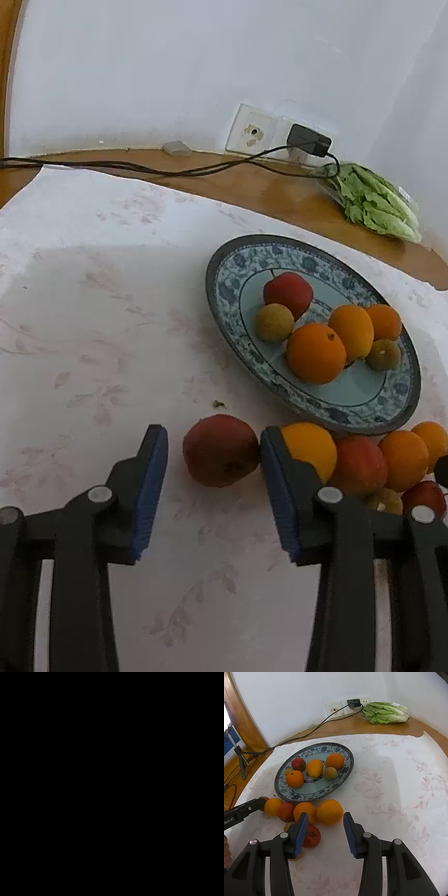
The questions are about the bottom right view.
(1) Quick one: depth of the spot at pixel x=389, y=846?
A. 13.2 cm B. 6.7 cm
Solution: B. 6.7 cm
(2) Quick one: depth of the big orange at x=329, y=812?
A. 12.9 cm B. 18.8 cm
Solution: A. 12.9 cm
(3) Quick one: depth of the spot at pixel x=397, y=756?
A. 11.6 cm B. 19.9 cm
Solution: B. 19.9 cm
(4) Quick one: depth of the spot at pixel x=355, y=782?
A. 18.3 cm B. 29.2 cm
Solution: A. 18.3 cm
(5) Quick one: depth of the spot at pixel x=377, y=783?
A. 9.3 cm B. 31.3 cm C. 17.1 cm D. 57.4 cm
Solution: C. 17.1 cm
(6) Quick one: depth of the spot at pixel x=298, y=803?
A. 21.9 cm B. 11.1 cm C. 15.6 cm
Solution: C. 15.6 cm
